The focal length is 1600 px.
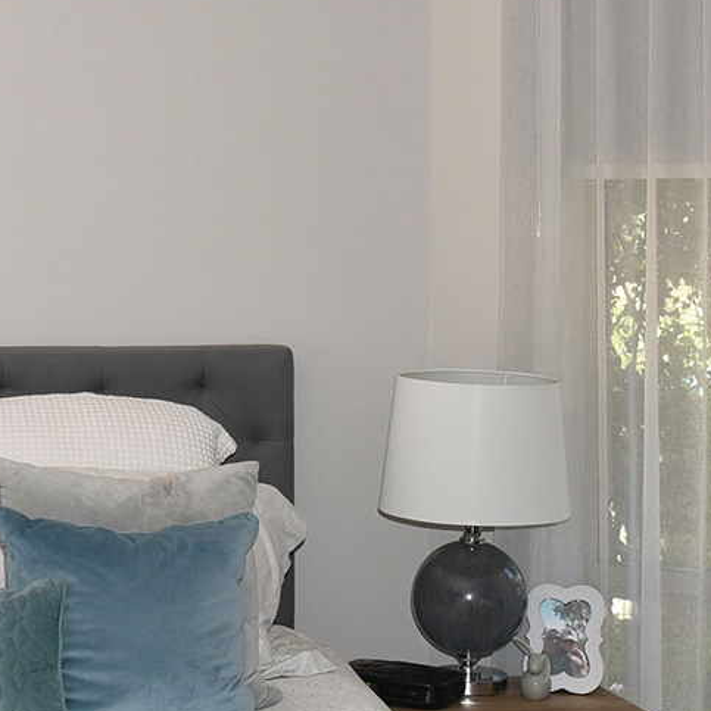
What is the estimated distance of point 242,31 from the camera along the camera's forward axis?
12.5ft

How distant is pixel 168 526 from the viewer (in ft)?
9.62

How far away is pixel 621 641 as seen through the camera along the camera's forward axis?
3668 millimetres

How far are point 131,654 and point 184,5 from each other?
171cm

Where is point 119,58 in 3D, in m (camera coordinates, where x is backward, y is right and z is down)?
(-3.77, -0.56, -0.71)

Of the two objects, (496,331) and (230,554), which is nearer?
(230,554)

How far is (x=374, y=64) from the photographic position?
385 cm

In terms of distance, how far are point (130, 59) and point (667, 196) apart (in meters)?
1.30

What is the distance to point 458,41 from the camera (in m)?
3.84

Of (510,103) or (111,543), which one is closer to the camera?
(111,543)

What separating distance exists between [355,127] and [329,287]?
40cm

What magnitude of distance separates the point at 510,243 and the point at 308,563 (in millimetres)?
905

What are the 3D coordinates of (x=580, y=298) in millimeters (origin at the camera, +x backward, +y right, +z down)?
(-3675, 516, -133)

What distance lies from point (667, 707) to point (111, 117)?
1.85 metres

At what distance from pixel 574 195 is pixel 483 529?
2.70 feet

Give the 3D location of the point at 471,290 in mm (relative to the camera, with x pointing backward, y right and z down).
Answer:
(-3866, 281, -158)

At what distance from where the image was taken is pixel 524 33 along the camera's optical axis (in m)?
3.70

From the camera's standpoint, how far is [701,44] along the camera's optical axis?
138 inches

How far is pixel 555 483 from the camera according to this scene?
132 inches

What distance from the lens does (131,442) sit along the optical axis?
340cm

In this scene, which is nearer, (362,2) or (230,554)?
(230,554)
